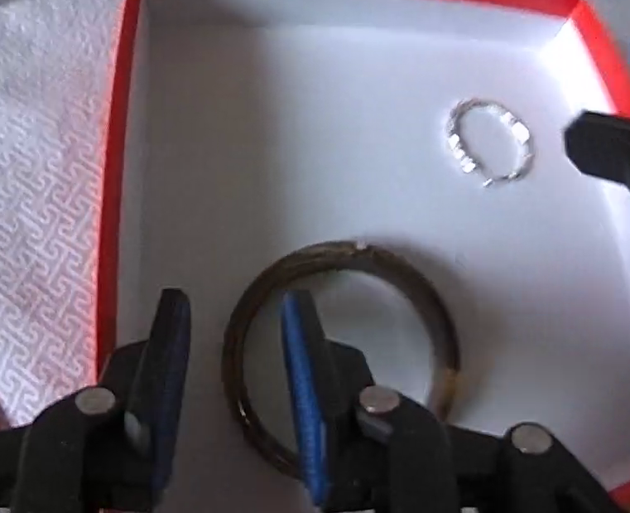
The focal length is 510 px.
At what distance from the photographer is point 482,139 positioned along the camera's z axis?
0.655 ft

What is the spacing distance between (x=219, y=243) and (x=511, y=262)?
108 millimetres

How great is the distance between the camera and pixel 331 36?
0.20m

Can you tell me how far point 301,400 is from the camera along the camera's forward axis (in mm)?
92

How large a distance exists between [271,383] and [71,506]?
96 millimetres

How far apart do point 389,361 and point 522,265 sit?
66 millimetres

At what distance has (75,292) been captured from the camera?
14.7 centimetres

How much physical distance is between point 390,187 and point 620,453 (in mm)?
144

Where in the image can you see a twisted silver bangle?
(490, 140)

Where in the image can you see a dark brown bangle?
(418, 302)

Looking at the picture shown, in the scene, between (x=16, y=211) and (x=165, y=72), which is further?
(x=165, y=72)

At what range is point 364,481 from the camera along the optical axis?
7.8 cm

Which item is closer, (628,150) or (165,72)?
(628,150)

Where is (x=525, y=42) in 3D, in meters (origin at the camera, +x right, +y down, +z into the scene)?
(0.108, -0.099, 0.220)

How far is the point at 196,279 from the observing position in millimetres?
156

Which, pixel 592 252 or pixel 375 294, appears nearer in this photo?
pixel 375 294

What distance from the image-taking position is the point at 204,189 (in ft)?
0.55

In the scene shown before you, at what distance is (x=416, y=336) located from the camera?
16.5cm

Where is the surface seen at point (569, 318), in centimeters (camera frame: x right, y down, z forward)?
(10.0, 2.7, 18.1)
